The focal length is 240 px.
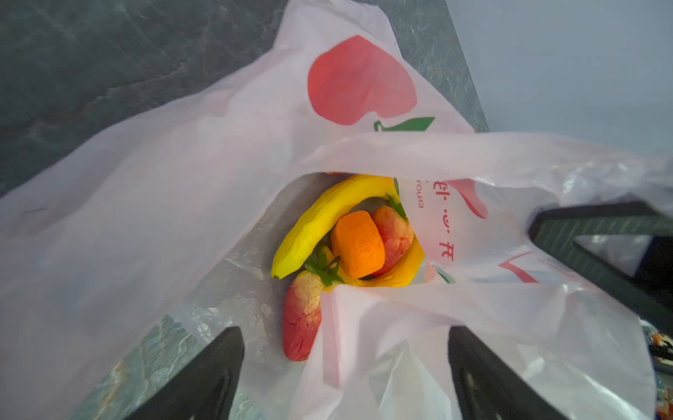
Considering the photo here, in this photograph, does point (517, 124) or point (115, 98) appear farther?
point (517, 124)

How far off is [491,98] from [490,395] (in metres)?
0.564

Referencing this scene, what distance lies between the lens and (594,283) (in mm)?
107

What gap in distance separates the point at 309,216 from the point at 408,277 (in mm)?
136

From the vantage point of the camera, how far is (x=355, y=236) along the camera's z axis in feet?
0.699

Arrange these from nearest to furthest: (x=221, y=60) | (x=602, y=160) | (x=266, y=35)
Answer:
(x=602, y=160)
(x=221, y=60)
(x=266, y=35)

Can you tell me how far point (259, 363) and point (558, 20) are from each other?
606mm

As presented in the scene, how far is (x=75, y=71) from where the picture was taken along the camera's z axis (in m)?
0.147

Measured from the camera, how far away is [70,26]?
147 mm

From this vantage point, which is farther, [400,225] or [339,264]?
[400,225]

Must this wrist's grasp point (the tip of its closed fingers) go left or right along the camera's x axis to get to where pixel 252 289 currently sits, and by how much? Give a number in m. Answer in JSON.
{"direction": "left", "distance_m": 0.074}

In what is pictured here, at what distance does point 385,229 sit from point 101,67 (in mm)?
250

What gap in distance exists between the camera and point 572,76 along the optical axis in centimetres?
41.0

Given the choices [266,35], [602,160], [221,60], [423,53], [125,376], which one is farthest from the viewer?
[423,53]

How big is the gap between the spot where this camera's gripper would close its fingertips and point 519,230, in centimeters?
10.4

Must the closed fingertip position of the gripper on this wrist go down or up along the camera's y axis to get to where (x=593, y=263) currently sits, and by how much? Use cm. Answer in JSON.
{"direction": "up", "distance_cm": 2.7}

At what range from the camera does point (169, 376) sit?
0.167 metres

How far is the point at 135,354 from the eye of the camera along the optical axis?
157mm

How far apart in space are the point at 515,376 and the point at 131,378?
21.6 centimetres

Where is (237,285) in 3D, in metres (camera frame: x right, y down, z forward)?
(-0.084, 0.061, 0.195)

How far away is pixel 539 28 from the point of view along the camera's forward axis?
0.391 metres

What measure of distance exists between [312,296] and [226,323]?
0.232ft

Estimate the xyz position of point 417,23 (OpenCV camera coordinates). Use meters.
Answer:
(0.121, -0.263, 0.362)

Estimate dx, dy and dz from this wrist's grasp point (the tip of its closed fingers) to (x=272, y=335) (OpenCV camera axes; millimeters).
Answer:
(-59, 56, 115)

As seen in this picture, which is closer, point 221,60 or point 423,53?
point 221,60

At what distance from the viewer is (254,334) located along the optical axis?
201mm

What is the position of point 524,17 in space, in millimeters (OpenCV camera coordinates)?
(308, -296, 392)
